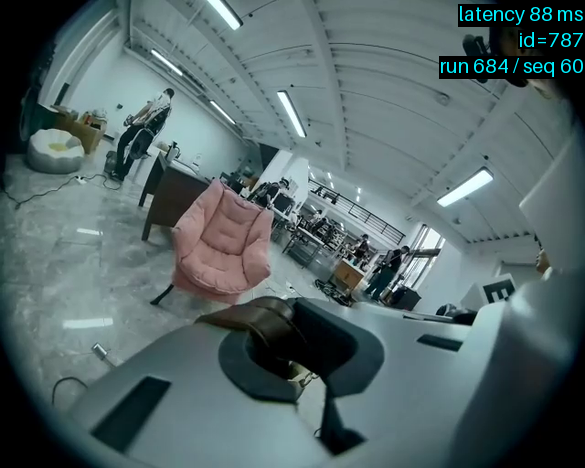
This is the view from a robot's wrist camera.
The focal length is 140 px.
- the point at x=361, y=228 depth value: 493 centimeters.
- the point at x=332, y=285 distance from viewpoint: 287 centimeters.
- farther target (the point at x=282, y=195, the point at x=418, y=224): The point at x=418, y=224.
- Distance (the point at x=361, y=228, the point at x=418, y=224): 297 centimeters.
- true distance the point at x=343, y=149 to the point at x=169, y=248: 337 centimeters.
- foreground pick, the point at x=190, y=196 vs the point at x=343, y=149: The point at x=190, y=196.
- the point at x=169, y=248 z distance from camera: 111 centimeters.
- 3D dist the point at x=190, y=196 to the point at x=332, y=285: 296 centimeters.
